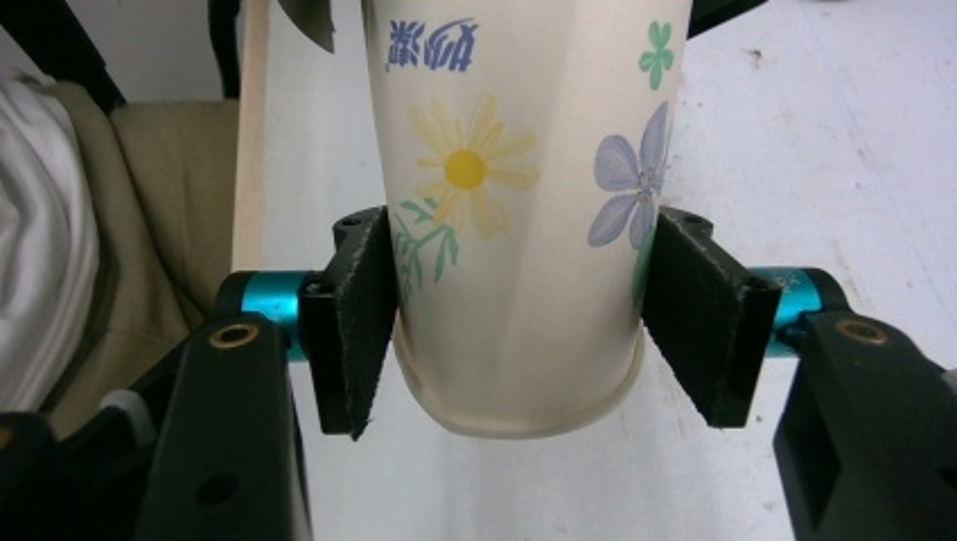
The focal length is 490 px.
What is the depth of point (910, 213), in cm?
23.6
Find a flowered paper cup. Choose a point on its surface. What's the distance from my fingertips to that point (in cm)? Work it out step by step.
Where the fingertips would meet: at (516, 298), depth ≈ 11.2 cm
Flowered paper cup: at (531, 192), depth ≈ 8.2 cm
Forward = object depth − fingertip depth = 8.2 − 11.2 = -3.0 cm
Right of the fingertips ≈ 0.0 cm
Down from the fingertips ≈ -1.9 cm
Distance = √(forward² + right² + down²) = √((-3.0)² + 0.0² + (-1.9)²) = 3.6 cm
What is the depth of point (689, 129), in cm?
24.6
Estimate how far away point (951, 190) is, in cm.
24.2
